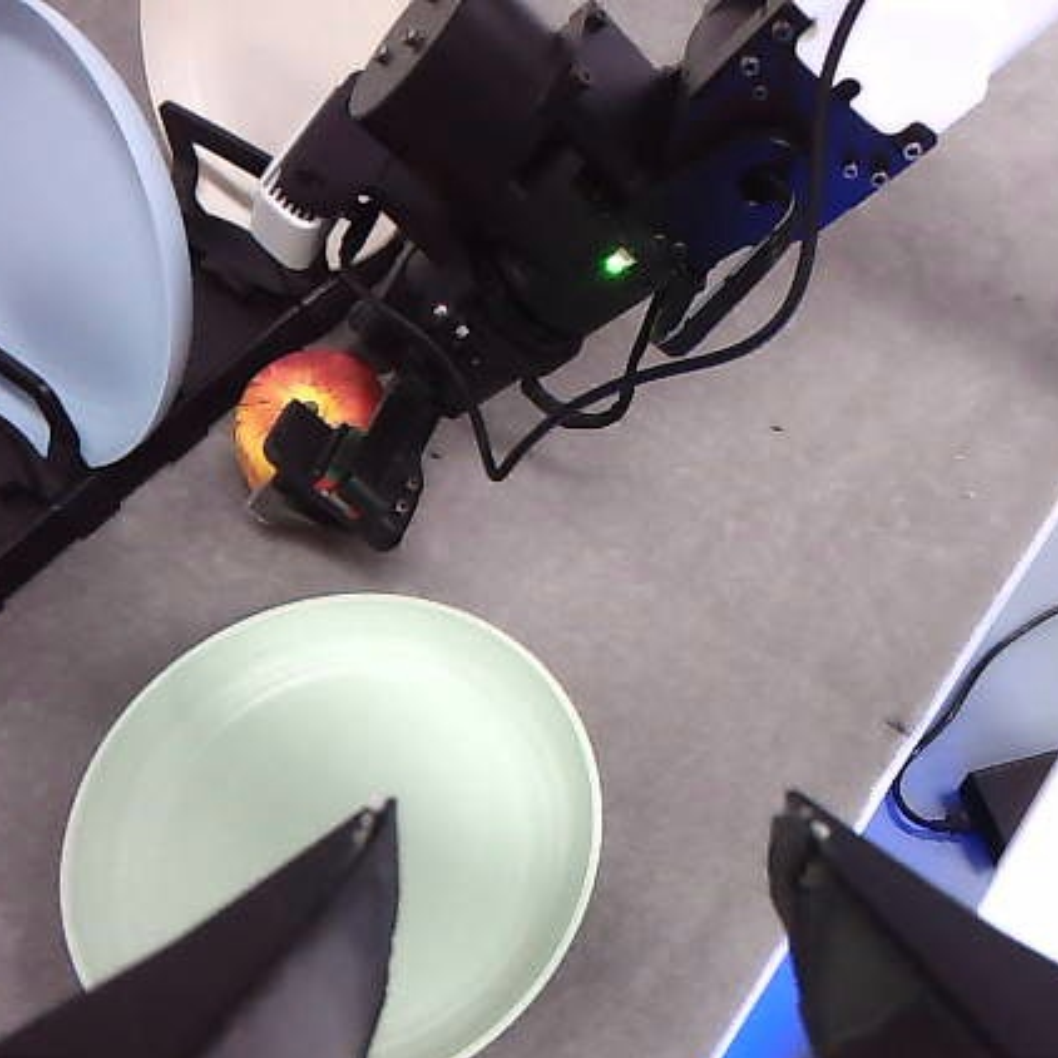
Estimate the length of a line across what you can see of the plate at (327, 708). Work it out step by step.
Real span ≈ 19.9 cm
Edges: (113, 728), (576, 928)
Span in pixels = √((576 − 113)² + (928 − 728)²) = 504 px
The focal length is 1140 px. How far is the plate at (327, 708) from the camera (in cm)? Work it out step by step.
Distance from the camera = focal length × real span / span in pixels = 1140 × 19.9 / 504 = 45.0 cm
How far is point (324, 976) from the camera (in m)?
0.10
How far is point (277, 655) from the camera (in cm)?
48.0
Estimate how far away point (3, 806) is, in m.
0.46
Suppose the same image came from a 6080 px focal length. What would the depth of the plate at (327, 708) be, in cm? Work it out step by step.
Distance from the camera = focal length × real span / span in pixels = 6080 × 19.9 / 504 = 240.1 cm
